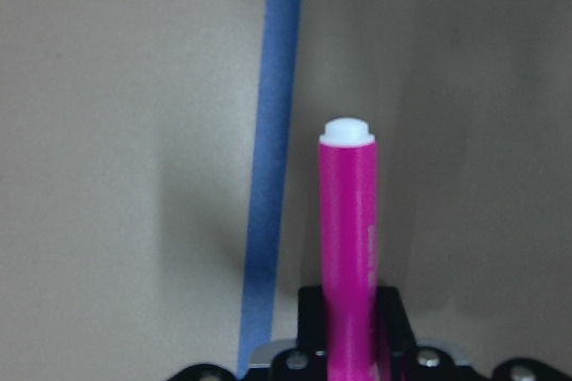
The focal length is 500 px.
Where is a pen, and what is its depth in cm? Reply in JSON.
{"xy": [345, 143], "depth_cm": 13.7}
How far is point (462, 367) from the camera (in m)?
0.116
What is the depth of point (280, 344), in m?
0.130
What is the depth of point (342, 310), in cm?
14.5
